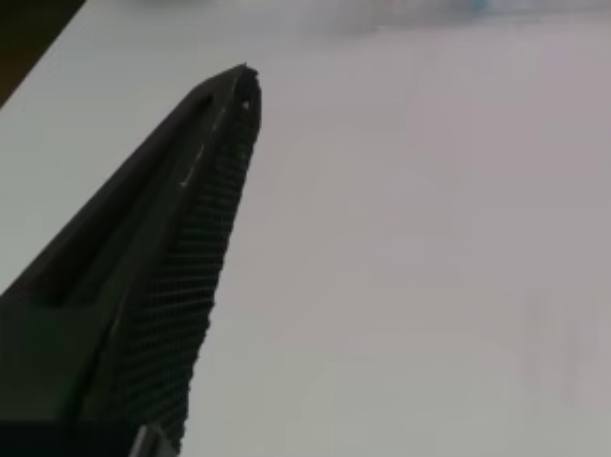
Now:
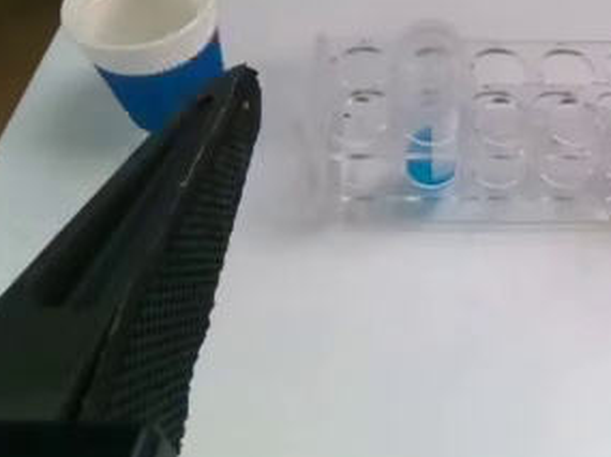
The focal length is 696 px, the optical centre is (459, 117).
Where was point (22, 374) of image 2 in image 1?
on the gripper
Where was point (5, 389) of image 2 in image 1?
on the gripper
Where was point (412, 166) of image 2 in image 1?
out of view
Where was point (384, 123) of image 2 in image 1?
out of view
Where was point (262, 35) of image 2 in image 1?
out of view
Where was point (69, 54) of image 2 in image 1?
out of view
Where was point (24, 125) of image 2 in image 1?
out of view
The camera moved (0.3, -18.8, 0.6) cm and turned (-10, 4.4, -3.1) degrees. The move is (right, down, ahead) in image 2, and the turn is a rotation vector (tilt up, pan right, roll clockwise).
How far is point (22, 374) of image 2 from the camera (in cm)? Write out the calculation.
Same point in image 1: it moves with the camera, so can't triangulate
Depth ≈ 6.6 cm
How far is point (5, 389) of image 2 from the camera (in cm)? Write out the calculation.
Same point in image 1: it moves with the camera, so can't triangulate
Depth ≈ 6.4 cm
